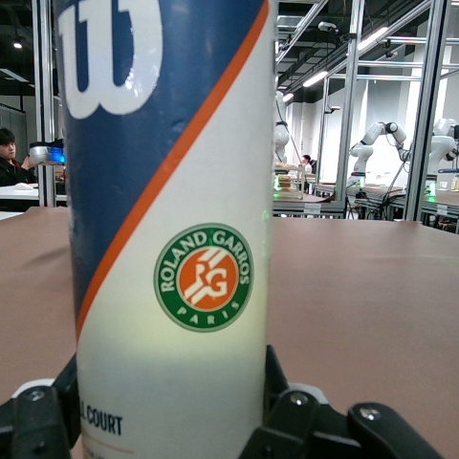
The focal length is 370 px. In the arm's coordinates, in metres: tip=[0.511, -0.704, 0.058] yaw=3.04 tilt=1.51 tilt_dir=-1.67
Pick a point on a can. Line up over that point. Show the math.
Can: pixel (170, 191)
Spot straight below the gripper: below the image
Error right in the image ≈ 0.002 m
Error up in the image ≈ -0.063 m, ignoring height (the point only appears above the landing spot because of the viewpoint)
Image right, in the arm's axes = (cos(yaw), sin(yaw)) = (cos(3.04), sin(3.04)) = (-0.995, 0.101)
Image up, in the arm's axes = (-sin(yaw), cos(yaw)) = (-0.101, -0.995)
Move = error right * image right + error up * image up = 0.002 * (-0.995, 0.101) + (-0.063) * (-0.101, -0.995) = (0.004, 0.063) m
Target = tip + move = (0.511, -0.704) + (0.004, 0.063) = (0.515, -0.641) m
Distance to move = sqrt(0.004^2 + 0.063^2) = 0.063 m
Lined up to begin with (within 0.02 m)? 0.063 >= 0.02, so no
